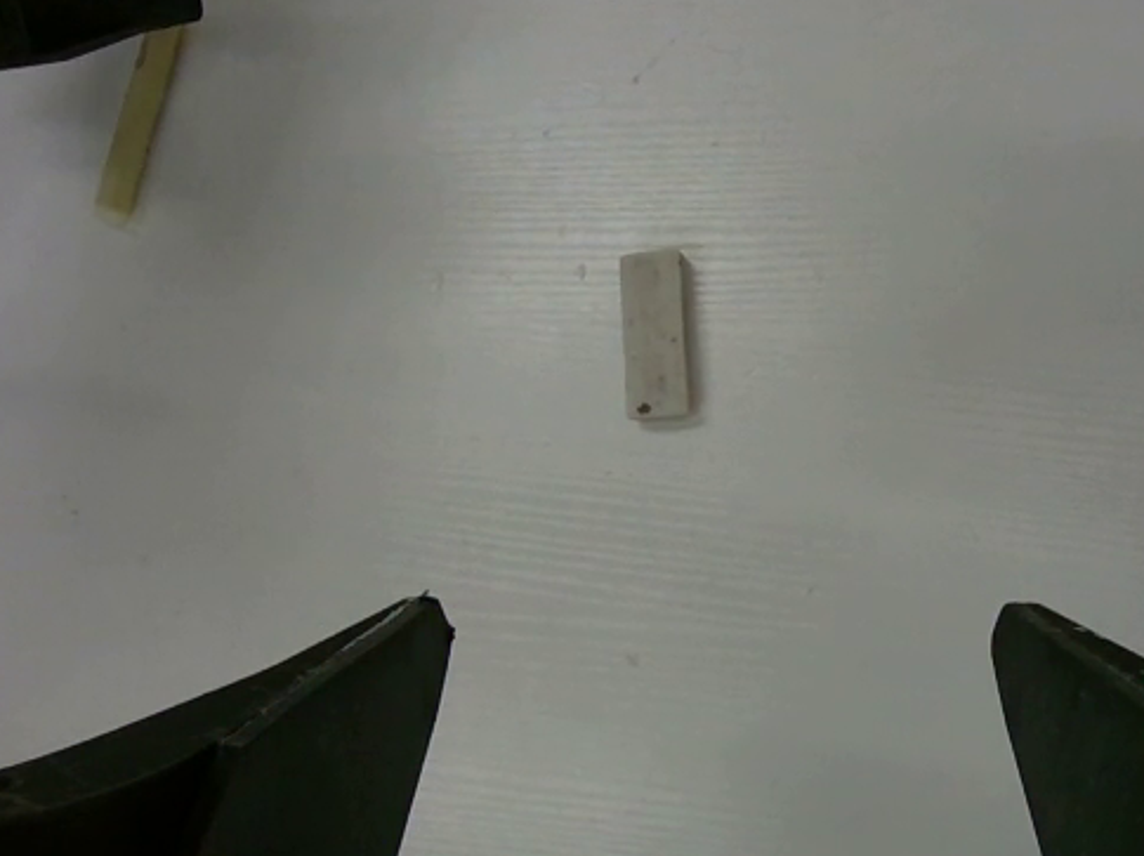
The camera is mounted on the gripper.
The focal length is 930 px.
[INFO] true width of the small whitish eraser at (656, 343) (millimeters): 20
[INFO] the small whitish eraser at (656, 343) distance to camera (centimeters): 30.2
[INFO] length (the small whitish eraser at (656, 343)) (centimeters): 5.4
